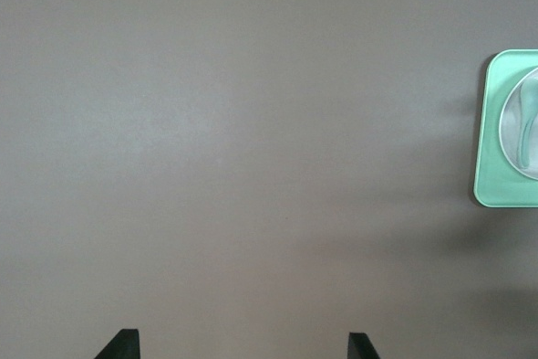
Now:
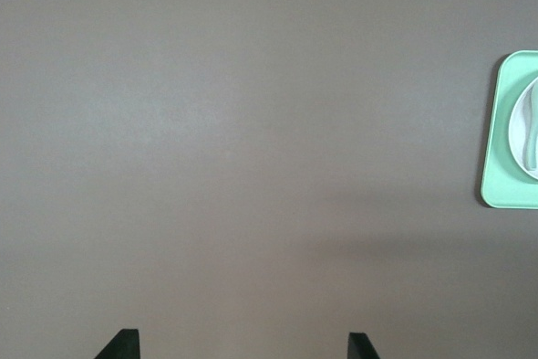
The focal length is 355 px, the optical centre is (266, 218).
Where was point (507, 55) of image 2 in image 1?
[495, 54]
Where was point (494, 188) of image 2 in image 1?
[487, 187]
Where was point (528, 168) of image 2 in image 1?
[520, 166]
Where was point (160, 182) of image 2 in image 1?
[153, 191]
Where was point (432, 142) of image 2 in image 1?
[423, 143]
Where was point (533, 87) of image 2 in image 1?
[522, 85]
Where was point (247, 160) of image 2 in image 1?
[239, 166]
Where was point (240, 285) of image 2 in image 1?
[236, 291]
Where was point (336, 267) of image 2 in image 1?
[331, 270]
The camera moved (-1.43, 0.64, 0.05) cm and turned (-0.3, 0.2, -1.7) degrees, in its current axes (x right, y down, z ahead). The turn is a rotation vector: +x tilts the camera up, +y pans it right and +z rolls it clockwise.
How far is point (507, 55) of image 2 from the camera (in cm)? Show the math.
Match in image 1: (495, 54)
Lens distortion: small
Without the rotation = (495, 54) rotated by (0.3, -0.2, 1.7) degrees = (499, 59)
Parallax in x = 499 − 507 = -8 px, too small to triangulate
Depth ≈ 59.7 cm
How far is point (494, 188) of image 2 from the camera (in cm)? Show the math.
Match in image 1: (487, 187)
Lens distortion: small
Without the rotation = (487, 187) rotated by (0.3, -0.2, 1.7) degrees = (486, 192)
Parallax in x = 486 − 494 = -8 px, too small to triangulate
Depth ≈ 63.3 cm
